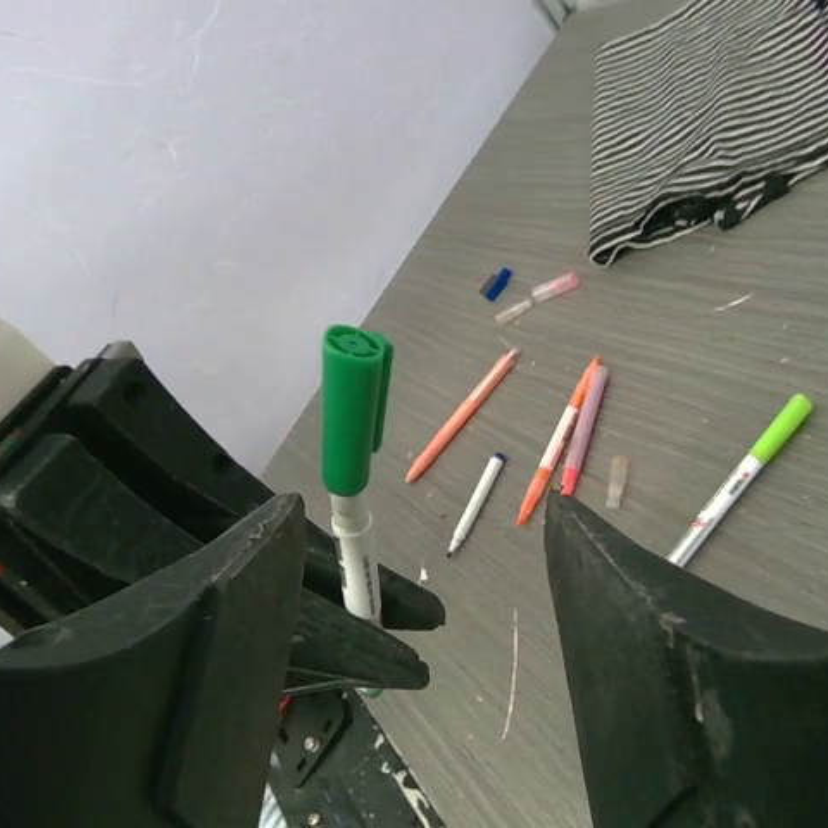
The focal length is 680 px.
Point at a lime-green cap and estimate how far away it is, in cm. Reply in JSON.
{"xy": [796, 409], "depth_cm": 36.3}
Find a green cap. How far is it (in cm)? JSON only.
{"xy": [356, 354], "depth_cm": 12.5}
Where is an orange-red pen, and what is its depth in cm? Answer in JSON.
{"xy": [566, 423], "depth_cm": 48.0}
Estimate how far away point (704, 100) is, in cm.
53.4
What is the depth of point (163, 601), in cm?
8.7
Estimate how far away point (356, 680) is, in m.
0.196
